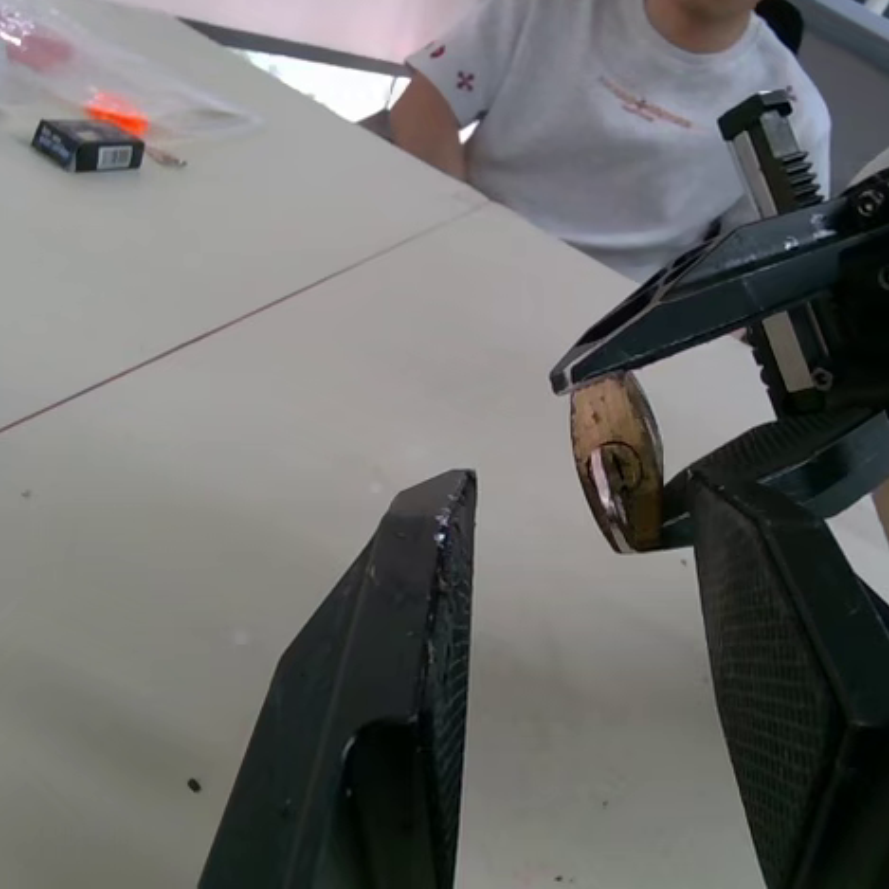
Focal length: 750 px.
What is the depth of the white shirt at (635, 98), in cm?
82.6
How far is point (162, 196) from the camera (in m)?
0.401
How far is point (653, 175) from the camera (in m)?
0.825
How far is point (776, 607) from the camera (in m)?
0.071
